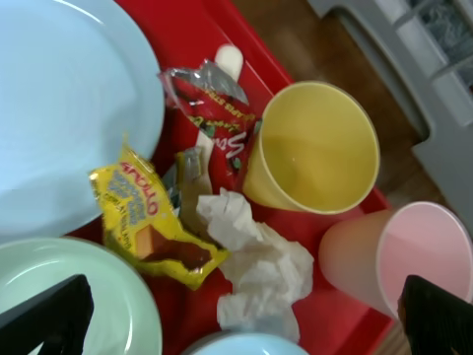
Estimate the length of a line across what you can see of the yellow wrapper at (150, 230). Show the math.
True size ~ 9.5 cm
Endpoints: (97, 169), (198, 285)
Size in the image = sqrt((198 - 97)**2 + (285 - 169)**2) = 154 px
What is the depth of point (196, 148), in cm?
23.3
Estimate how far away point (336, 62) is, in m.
0.302
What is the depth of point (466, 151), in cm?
27.0
